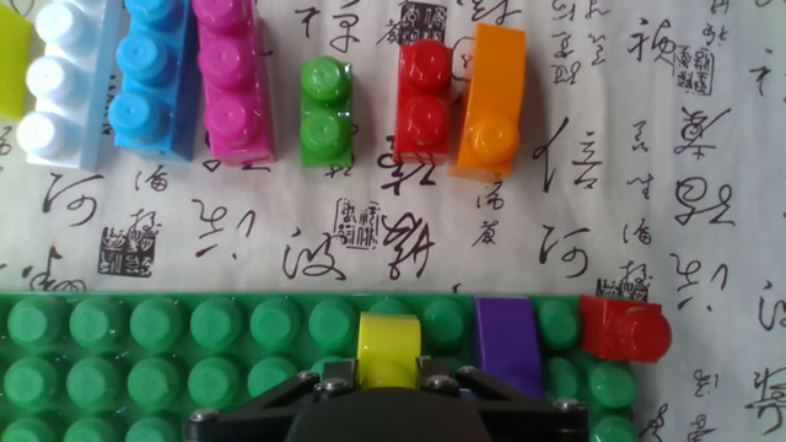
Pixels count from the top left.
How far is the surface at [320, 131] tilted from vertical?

81 deg.

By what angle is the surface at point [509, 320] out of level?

20 deg.

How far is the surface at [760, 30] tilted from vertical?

90 deg.

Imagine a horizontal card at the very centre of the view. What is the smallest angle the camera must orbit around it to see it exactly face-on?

6 deg.

